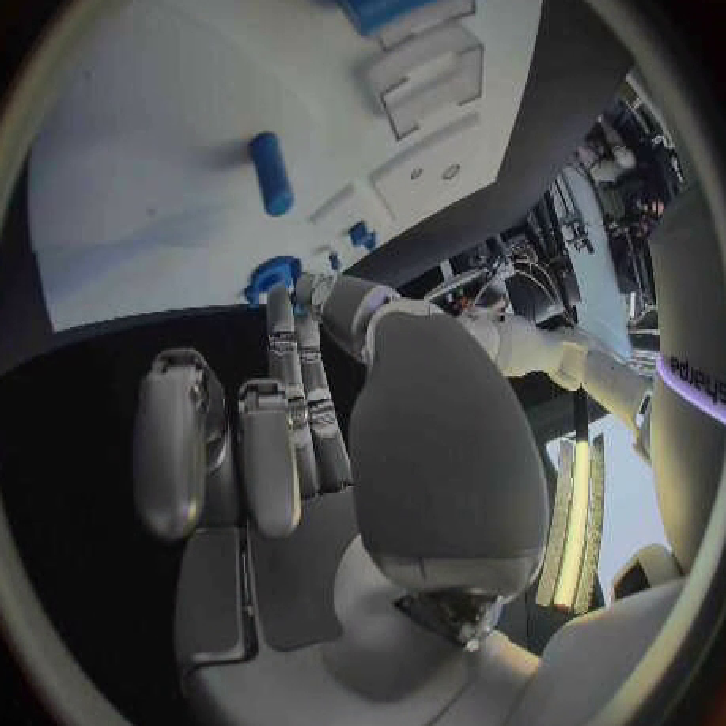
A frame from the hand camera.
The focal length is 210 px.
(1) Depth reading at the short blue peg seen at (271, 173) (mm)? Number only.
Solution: 91
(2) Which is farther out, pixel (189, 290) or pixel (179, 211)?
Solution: pixel (189, 290)
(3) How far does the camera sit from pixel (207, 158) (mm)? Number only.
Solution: 84
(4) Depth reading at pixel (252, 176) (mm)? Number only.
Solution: 116
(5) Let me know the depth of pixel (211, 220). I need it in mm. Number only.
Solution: 128
